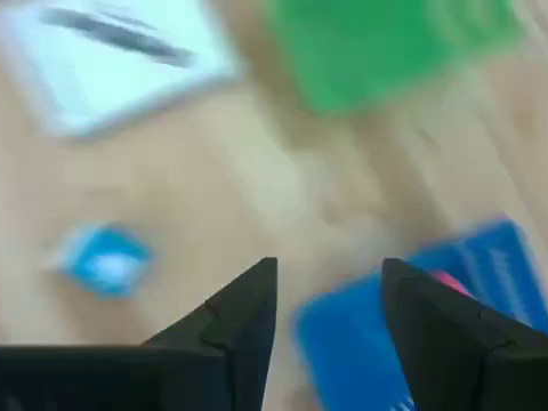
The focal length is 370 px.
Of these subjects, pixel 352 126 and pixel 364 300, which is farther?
pixel 352 126

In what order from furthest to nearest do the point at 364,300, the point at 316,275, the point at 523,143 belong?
the point at 523,143, the point at 316,275, the point at 364,300

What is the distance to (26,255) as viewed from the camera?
237 millimetres

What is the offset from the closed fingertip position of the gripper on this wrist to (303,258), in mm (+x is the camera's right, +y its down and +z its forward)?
(4, 18, 154)

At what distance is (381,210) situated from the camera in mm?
274

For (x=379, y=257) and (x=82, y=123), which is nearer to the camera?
(x=82, y=123)

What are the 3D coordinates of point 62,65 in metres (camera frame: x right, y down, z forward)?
(-0.130, -0.086, 0.235)

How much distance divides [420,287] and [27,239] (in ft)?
0.80

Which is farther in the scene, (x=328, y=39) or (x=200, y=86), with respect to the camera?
(x=328, y=39)

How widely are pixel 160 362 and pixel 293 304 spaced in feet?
0.76

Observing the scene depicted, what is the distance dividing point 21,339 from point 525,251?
0.32 m

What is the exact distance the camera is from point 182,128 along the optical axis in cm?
25.7

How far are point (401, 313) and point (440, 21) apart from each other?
11.26 inches

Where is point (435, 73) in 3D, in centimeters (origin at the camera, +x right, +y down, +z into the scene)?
(13.0, -10.6, 29.0)

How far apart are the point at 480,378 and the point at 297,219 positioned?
0.21 m

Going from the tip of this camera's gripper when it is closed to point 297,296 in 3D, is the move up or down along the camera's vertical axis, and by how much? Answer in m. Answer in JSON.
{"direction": "down", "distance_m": 0.045}

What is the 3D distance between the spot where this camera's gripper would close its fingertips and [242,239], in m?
0.15

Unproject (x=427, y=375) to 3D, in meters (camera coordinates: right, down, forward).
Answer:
(0.033, 0.036, 0.076)

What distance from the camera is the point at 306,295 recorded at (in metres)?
0.26

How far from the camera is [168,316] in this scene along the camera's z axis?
24.6 cm

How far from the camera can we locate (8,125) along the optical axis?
24.2 centimetres

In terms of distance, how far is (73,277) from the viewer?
0.787 feet

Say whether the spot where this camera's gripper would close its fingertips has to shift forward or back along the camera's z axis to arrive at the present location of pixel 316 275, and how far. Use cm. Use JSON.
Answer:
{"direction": "forward", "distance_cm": 15.5}

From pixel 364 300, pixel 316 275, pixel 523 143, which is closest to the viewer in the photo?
pixel 364 300

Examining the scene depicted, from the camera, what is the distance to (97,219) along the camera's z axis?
0.24m

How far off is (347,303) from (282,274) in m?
0.05

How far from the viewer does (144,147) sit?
0.25m
